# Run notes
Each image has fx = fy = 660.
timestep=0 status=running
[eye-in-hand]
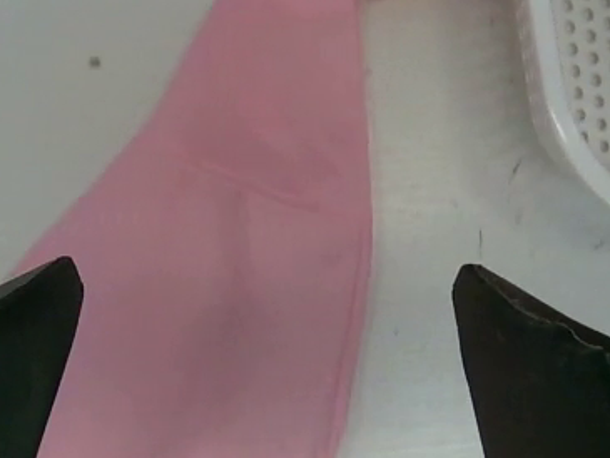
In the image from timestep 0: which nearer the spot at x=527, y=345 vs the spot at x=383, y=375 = The spot at x=527, y=345
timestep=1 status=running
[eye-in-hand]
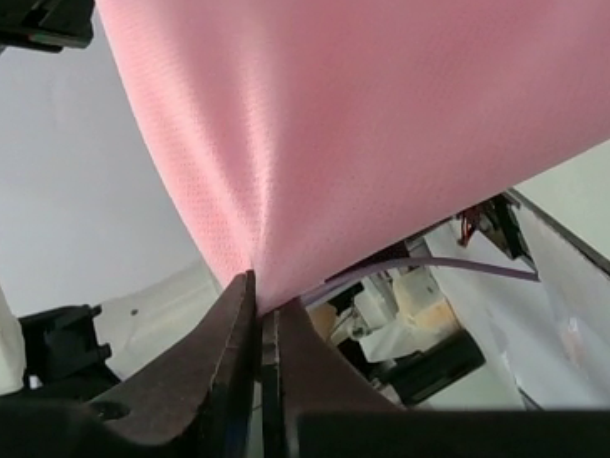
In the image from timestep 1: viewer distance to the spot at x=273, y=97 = 13.6 centimetres
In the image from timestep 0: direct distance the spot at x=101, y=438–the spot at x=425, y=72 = 26.3 centimetres
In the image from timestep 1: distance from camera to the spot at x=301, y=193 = 12.7 centimetres
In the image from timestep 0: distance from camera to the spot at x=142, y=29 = 35.1 centimetres
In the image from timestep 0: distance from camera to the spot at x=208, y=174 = 35.0 centimetres
